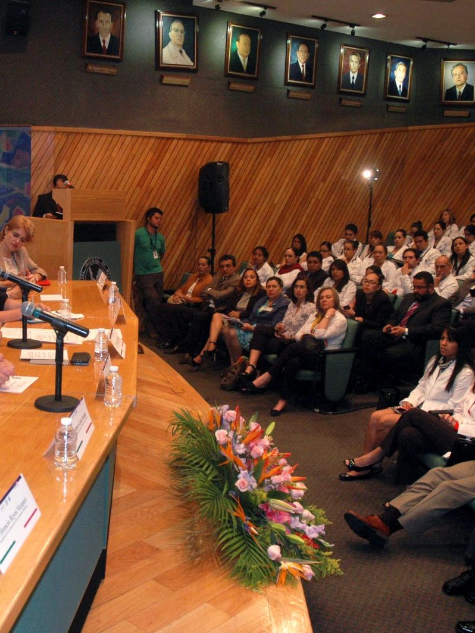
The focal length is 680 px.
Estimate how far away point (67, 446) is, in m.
1.889
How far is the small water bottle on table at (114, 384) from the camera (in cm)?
243.4
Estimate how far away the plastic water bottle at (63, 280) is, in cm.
459.4
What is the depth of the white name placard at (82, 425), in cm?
205.1
